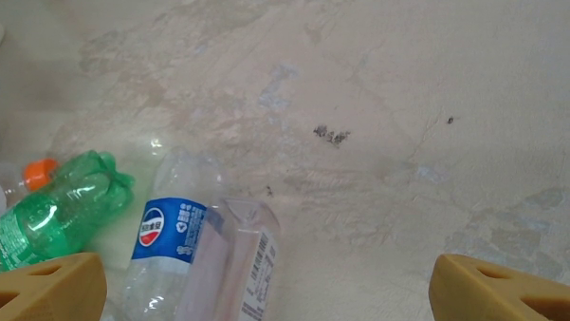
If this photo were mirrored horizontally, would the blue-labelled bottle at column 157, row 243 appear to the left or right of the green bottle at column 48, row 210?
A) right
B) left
B
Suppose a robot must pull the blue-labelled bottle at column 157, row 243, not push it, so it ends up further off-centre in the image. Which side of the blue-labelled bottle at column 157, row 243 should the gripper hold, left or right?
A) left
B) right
A
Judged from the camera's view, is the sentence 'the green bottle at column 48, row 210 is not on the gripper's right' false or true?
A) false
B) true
B
